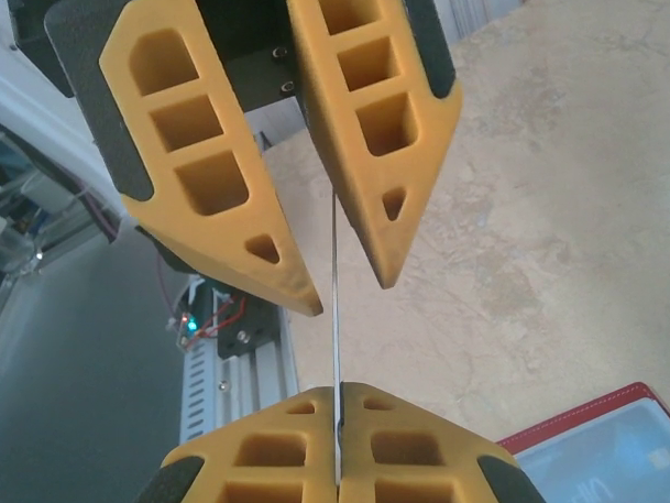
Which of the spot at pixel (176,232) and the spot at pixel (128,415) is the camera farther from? the spot at pixel (128,415)
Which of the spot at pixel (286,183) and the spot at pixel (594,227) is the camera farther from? the spot at pixel (286,183)
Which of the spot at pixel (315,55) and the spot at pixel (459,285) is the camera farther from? the spot at pixel (459,285)
